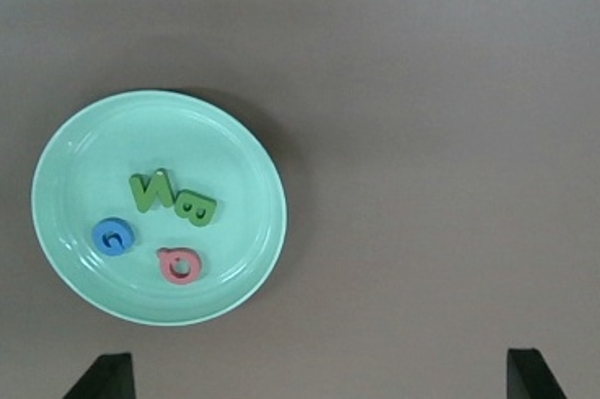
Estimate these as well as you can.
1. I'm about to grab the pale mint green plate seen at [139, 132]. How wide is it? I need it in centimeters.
The width across the pale mint green plate seen at [139, 132] works out to 19.7 cm.
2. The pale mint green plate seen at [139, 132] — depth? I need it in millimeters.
Relative to the camera, the pale mint green plate seen at [139, 132] sits at a depth of 499 mm.
